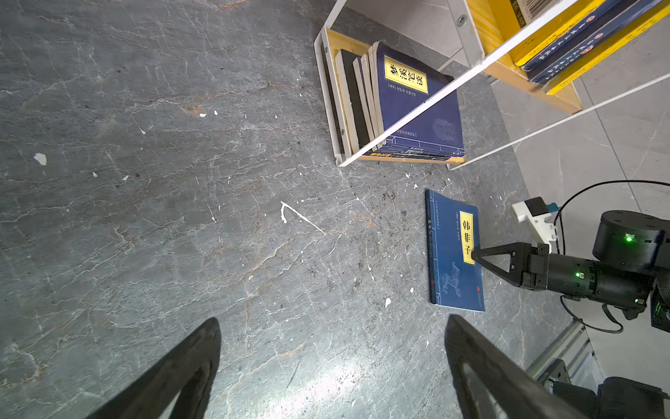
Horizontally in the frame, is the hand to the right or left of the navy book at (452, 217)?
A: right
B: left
B

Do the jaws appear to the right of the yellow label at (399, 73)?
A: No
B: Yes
A

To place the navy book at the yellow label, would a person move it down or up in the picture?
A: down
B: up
B

